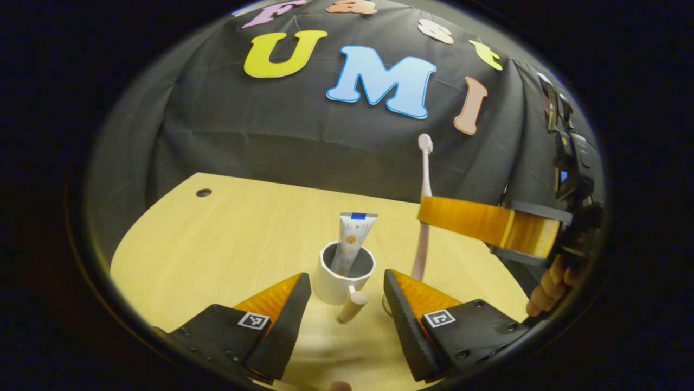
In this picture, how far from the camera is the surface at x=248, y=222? Estimated at 15.1 in.
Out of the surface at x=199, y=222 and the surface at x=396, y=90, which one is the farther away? The surface at x=396, y=90.
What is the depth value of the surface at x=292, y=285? About 4.5 in.
